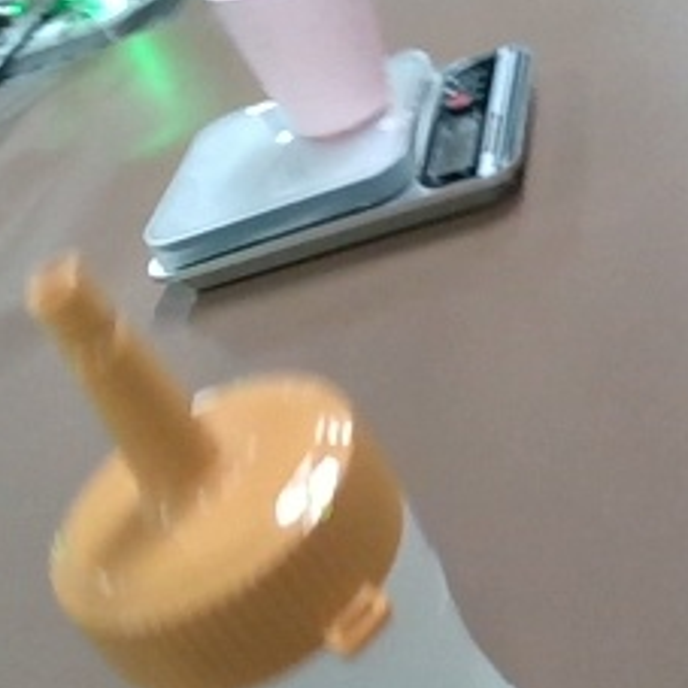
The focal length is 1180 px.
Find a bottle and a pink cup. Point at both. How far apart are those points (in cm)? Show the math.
Bottle: pixel (247, 562), depth ≈ 16.0 cm
Pink cup: pixel (295, 1), depth ≈ 54.7 cm
Offset in the image plane ≈ 20.6 cm
Depth offset = 54.7 − 16.0 = 38.7 cm
Straight-line distance = √(offset in the image plane² + depth offset²) = √(20.6² + 38.7²) = 43.8 cm
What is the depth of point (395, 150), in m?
0.56
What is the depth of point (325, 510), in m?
0.16
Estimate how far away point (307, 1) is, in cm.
54.9
